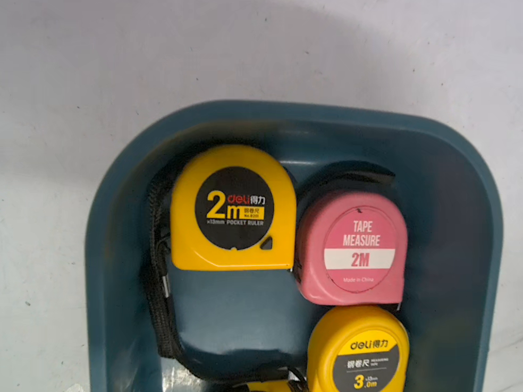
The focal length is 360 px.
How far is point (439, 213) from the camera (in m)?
0.175
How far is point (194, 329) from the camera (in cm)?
19.2
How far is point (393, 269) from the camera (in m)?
0.191
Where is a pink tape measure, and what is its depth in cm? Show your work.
Position in the image: (352, 230)
Edges: (350, 190), (350, 304)
Span in the image = 304 - 190 = 114 px
Actual span ≈ 5.6 cm
Depth = focal length × actual span / span in the image = 360 × 5.6 / 114 = 17.7 cm
